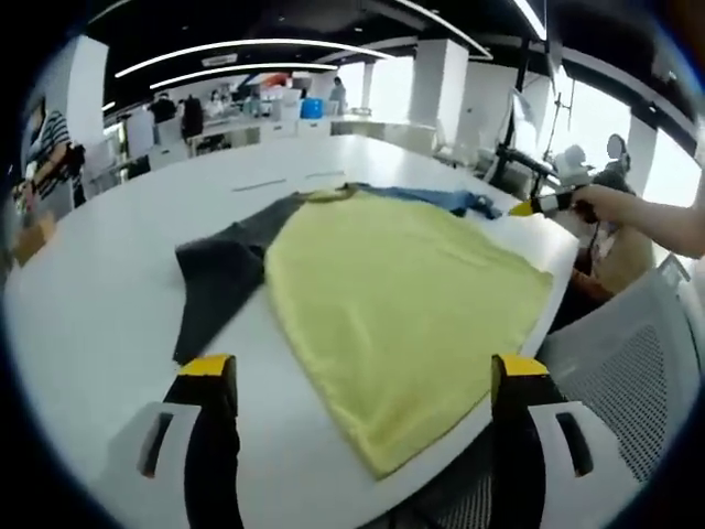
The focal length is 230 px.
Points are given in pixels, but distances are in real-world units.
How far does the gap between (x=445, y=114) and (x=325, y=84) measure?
136.98 inches

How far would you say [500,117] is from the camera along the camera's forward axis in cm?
314.7

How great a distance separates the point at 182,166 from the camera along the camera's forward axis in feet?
2.16

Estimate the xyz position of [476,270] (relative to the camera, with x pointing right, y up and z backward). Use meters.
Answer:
(0.160, -0.014, -0.297)

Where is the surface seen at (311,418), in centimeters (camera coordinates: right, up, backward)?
(-3.9, -12.0, -14.6)

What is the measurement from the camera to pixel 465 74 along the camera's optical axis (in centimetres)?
299.2

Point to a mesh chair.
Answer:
(639, 364)

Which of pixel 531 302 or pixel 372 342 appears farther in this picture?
pixel 531 302

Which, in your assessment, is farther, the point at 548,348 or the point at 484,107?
the point at 484,107

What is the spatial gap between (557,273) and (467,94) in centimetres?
488.8

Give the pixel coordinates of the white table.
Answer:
(99, 298)

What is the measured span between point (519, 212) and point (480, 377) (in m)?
0.31

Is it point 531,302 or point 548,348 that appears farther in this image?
point 531,302

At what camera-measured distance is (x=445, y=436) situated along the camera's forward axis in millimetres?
134

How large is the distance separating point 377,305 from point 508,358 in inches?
6.18

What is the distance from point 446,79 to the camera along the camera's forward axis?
114.73 inches

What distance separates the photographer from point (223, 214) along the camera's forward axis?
0.37 meters

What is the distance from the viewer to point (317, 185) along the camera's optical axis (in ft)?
1.64

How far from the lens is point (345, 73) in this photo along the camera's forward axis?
4.72 meters
